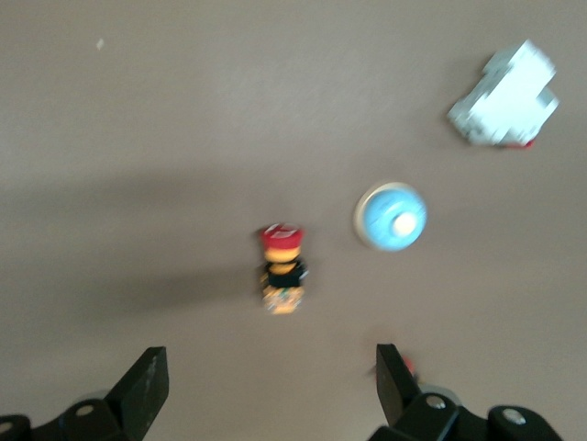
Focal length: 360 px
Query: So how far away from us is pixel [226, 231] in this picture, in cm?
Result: 33.0 cm.
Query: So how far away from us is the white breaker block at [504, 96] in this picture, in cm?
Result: 31.0 cm.
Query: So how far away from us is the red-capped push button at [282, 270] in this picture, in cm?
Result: 31.9 cm.
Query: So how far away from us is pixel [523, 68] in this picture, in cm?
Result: 30.7 cm.
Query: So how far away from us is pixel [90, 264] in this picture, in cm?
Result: 31.6 cm.
